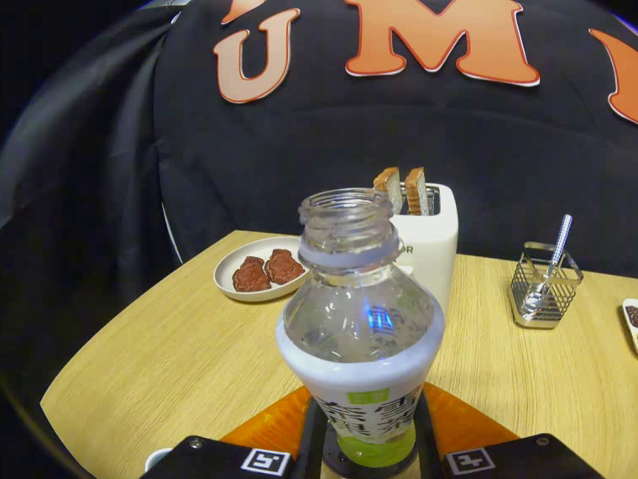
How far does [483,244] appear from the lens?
0.44 metres

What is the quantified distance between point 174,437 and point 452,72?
68.4 centimetres

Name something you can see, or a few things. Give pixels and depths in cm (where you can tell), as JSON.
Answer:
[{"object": "white plate", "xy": [229, 284]}, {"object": "white toaster", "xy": [432, 250], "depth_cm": 23.3}, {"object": "wire holder", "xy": [543, 292]}, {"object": "coaster", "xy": [364, 473]}, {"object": "orange mat", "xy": [264, 421], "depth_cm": 9.5}, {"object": "bottle", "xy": [360, 330], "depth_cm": 7.4}]

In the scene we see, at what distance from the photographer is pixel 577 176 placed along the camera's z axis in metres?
0.29

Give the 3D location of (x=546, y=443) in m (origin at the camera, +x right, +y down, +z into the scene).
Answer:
(0.072, 0.077, 0.041)

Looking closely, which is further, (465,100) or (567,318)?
(465,100)

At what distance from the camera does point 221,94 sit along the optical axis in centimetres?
58.8

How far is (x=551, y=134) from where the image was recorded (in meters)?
0.29

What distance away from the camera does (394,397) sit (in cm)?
7.5

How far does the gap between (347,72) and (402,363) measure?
0.53 metres

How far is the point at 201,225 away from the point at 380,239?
2.860ft

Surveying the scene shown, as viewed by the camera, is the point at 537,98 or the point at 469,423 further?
the point at 537,98

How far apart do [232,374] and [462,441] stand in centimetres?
28.0

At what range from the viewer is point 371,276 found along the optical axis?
0.08 metres

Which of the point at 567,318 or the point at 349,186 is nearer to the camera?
the point at 567,318

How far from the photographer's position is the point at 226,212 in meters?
0.76

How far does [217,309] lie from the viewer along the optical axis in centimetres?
40.5

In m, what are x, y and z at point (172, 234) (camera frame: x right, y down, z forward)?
(-0.561, -0.038, 0.945)
